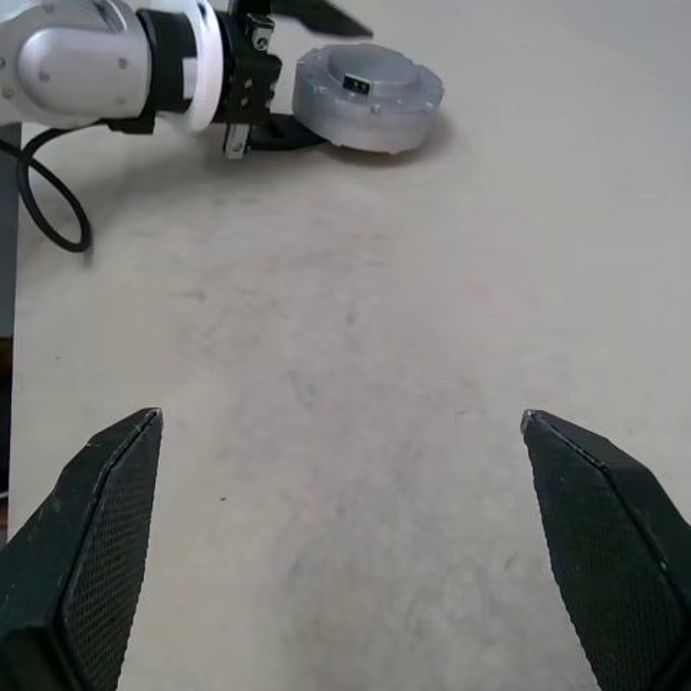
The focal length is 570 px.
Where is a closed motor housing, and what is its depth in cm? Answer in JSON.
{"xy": [369, 100], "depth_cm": 31.6}
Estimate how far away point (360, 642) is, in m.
0.172
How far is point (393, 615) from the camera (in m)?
0.177
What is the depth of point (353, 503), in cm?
20.1
